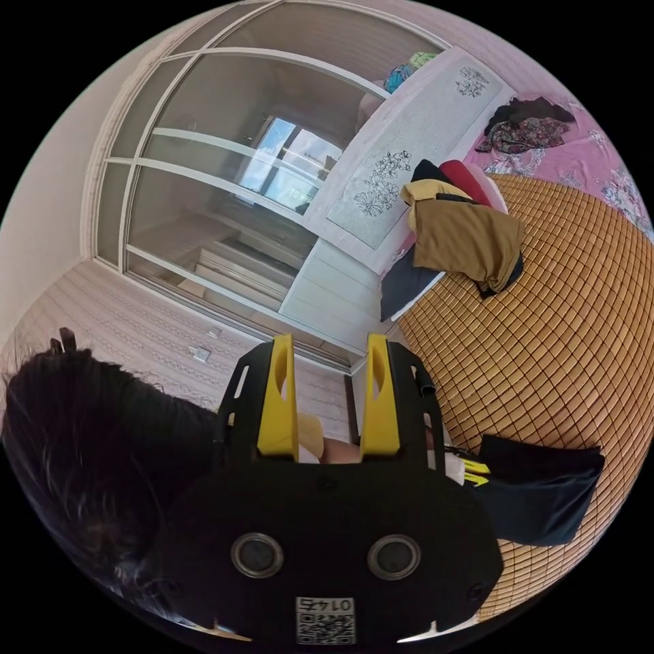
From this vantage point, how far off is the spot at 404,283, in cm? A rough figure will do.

The camera is 69 centimetres from the spot at 404,283.

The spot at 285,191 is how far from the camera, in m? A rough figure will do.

Approximately 0.77 metres.

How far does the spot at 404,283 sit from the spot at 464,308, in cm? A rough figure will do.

Close to 28 centimetres.

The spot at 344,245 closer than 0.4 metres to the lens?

Nope.

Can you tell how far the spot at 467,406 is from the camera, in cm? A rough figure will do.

I'd estimate 36 centimetres.

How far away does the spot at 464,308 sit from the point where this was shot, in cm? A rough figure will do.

Roughly 46 centimetres.

